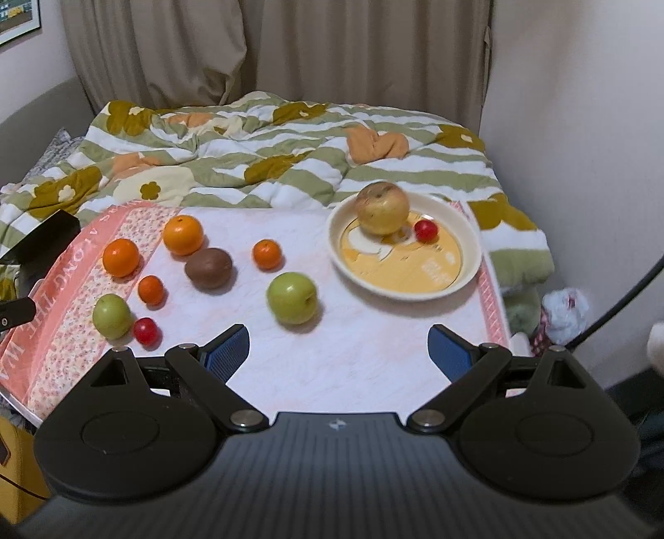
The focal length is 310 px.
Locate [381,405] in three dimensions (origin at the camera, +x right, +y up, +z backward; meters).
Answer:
(0.042, -0.140, -0.268)

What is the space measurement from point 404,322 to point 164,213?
0.415 m

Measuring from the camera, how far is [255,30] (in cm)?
109.8

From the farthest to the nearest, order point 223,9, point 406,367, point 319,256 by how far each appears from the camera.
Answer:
point 223,9 → point 319,256 → point 406,367

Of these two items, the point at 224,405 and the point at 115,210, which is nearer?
the point at 224,405

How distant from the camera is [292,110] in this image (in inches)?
46.61

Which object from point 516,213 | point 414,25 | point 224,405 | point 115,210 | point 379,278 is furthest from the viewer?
point 414,25

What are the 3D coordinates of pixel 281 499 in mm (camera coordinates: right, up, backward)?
(-8, -37, -36)

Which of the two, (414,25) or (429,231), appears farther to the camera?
(414,25)

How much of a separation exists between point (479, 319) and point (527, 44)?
1045 mm

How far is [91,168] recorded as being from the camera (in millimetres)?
849

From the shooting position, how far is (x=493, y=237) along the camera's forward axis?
569 mm

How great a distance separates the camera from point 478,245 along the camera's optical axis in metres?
0.370

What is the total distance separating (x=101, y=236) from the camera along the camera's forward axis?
1.379 feet

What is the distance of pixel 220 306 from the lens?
1.128 feet

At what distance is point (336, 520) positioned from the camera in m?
0.033

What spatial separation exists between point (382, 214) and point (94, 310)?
0.372 m

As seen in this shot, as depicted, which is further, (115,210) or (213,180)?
(213,180)

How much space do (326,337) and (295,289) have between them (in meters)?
0.062

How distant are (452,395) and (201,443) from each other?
0.185ft

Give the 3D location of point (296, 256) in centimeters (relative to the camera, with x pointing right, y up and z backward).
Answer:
(-5.2, 0.1, -40.0)

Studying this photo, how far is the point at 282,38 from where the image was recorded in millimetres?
1151

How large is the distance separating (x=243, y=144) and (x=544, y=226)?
105.0 centimetres
